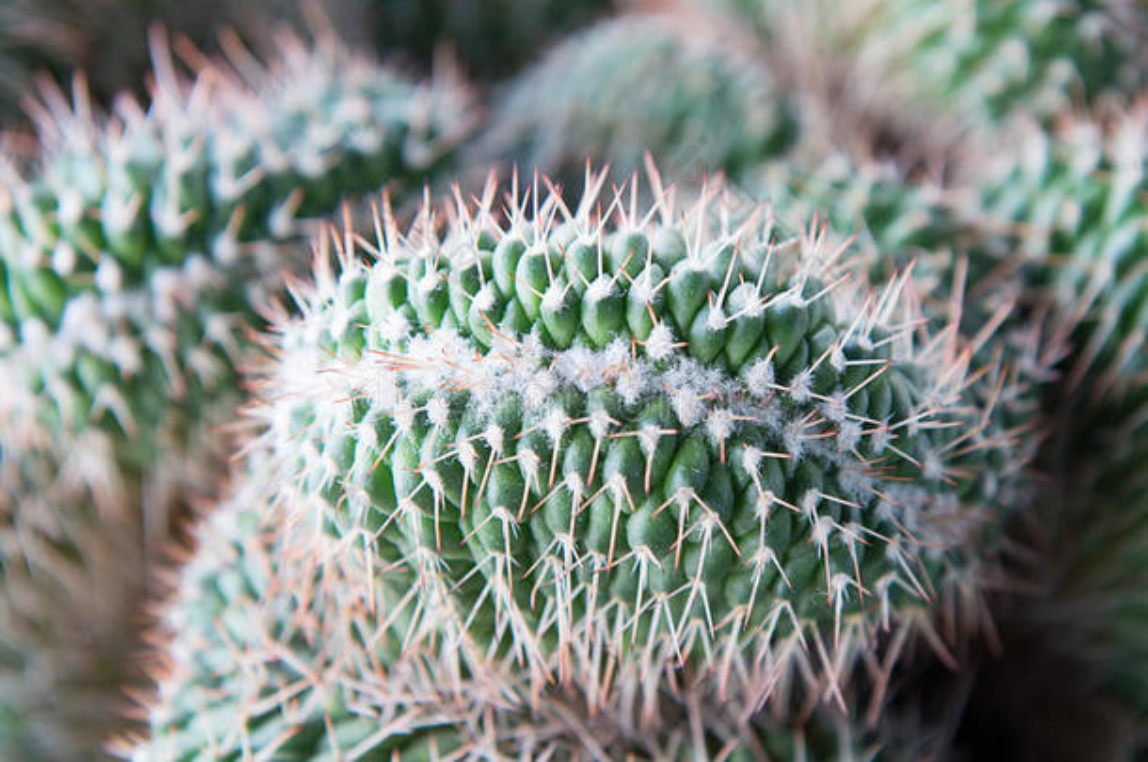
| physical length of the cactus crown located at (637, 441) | 0.09 m. |
